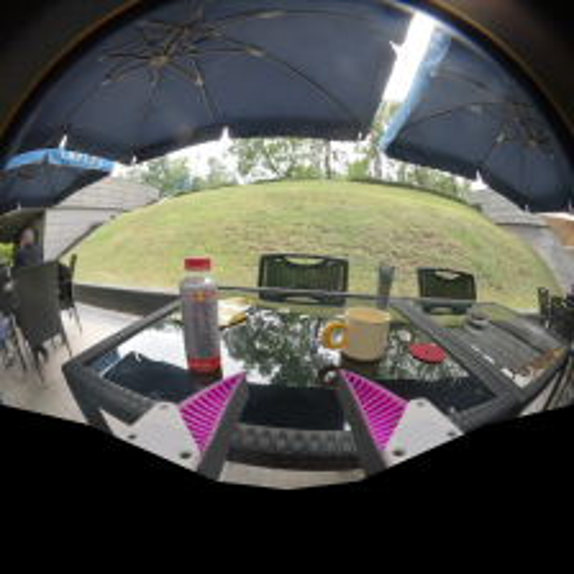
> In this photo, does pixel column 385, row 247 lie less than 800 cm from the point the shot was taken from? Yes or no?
yes
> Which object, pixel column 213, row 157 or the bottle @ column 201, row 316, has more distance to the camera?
pixel column 213, row 157
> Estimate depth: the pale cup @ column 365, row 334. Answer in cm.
36.8 cm
